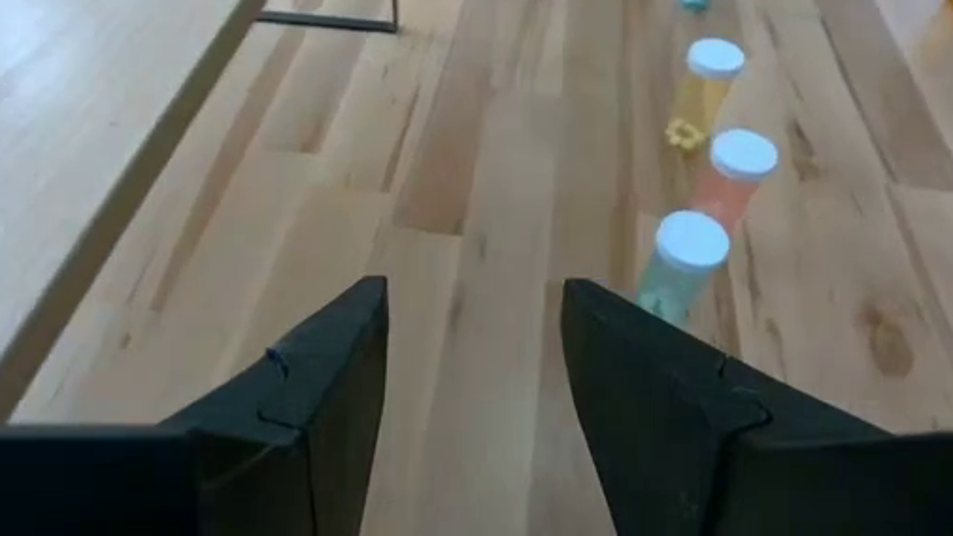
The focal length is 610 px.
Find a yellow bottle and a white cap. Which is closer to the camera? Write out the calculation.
Yellow bottle: at (714, 55), depth ≈ 30.8 cm
White cap: at (693, 236), depth ≈ 23.8 cm
Comparison: 23.8 < 30.8
Closer to the camera: white cap
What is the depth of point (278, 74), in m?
0.40
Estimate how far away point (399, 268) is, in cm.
30.8
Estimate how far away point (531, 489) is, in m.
0.24
